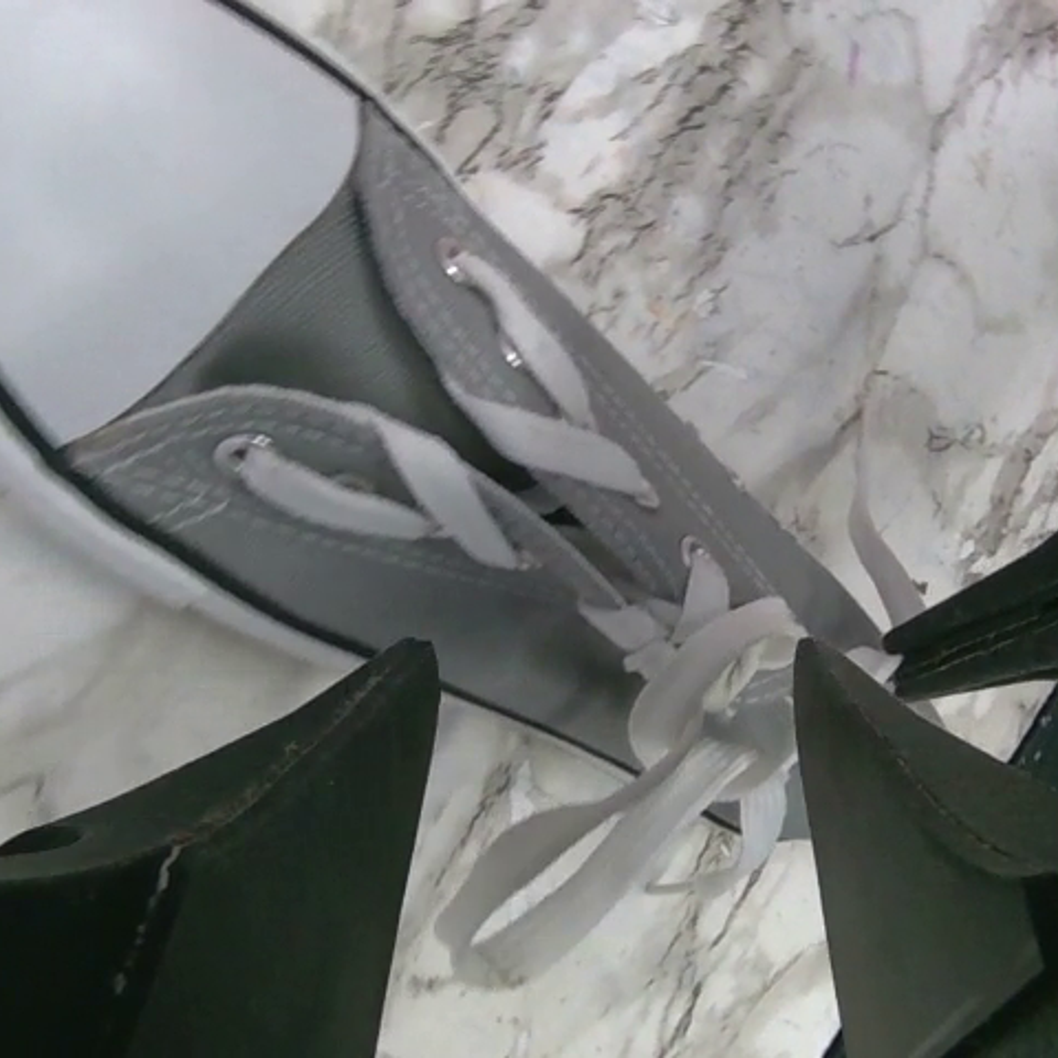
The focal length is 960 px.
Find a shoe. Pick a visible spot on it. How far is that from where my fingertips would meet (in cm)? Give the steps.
Where the fingertips would meet: at (612, 661), depth ≈ 14.9 cm
Shoe: at (239, 347), depth ≈ 13.8 cm
Ahead = object depth − fingertip depth = 13.8 − 14.9 = -1.1 cm
Right of the fingertips ≈ -5.4 cm
Down from the fingertips ≈ -4.7 cm
Distance = √(ahead² + right² + down²) = √((-1.1)² + (-5.4)² + (-4.7)²) = 7.2 cm
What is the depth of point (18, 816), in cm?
17.0
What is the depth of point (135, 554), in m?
0.153
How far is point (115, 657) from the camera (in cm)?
17.6
